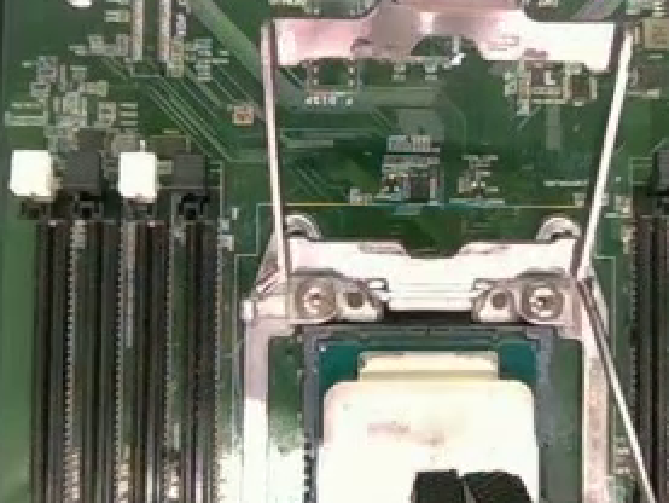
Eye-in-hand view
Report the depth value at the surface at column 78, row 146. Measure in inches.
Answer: 8.0 inches
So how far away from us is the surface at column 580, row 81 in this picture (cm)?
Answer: 20.0 centimeters
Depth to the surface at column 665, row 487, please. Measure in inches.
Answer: 8.0 inches
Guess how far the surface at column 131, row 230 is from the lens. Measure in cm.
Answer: 20.1 centimeters
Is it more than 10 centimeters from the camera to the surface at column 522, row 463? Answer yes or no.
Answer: yes
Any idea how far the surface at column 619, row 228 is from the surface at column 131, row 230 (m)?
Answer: 0.102 meters
